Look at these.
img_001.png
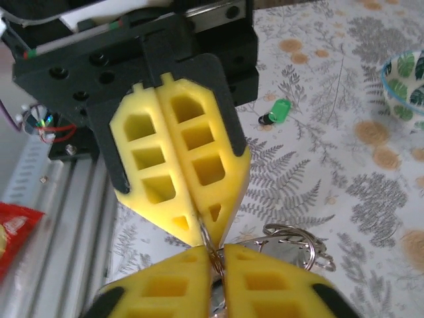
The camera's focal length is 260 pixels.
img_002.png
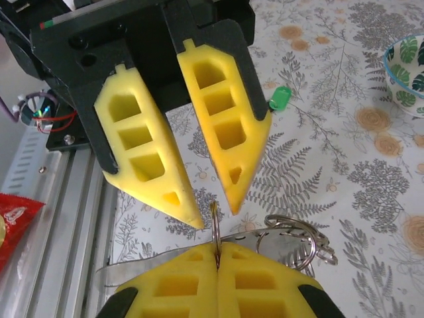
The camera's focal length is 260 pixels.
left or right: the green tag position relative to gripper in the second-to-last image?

right

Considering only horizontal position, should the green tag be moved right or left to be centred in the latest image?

left

